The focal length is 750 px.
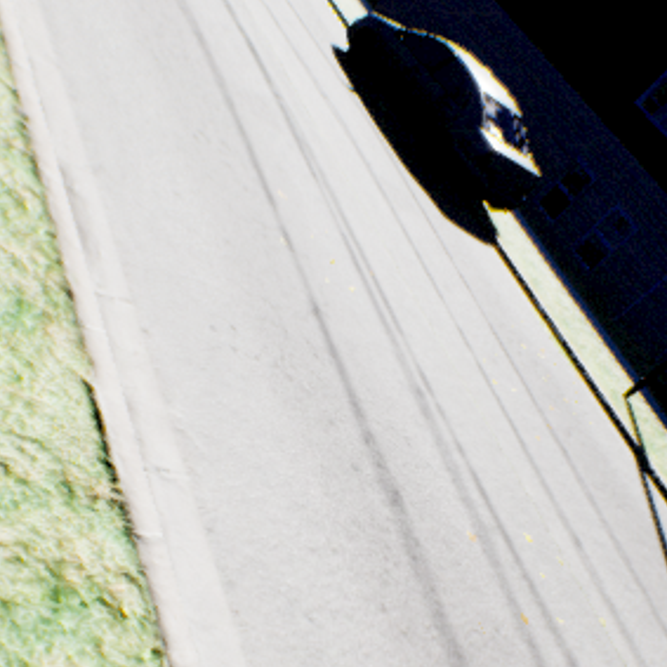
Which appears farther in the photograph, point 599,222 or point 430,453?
point 599,222

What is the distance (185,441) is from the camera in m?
4.27

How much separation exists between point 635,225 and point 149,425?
17.4m

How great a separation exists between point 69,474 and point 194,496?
79cm

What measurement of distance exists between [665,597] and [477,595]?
3719mm

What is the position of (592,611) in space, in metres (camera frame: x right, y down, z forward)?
(2.28, 2.44, 6.19)

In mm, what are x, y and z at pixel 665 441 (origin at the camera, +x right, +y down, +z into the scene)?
(5578, 1860, 12283)

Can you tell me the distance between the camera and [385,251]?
30.2 ft

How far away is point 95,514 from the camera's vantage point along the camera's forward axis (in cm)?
330

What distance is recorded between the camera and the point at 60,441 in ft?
11.5

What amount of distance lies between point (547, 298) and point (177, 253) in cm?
911

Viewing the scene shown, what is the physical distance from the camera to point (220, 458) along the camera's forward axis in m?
4.37

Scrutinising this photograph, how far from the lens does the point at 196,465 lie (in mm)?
4187

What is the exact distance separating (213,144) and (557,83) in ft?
55.3

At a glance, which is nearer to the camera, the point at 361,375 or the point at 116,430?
the point at 116,430

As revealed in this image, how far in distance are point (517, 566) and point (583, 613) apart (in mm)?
833

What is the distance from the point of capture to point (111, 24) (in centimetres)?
818

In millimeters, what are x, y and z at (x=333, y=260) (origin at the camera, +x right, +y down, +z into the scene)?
(15, -654, 7761)

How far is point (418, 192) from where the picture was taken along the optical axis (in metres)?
12.5

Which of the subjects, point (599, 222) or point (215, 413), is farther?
point (599, 222)

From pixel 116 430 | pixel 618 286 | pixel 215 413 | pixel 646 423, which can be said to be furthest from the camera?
pixel 618 286

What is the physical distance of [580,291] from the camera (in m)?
17.1

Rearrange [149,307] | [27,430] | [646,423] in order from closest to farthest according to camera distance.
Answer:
[27,430] < [149,307] < [646,423]
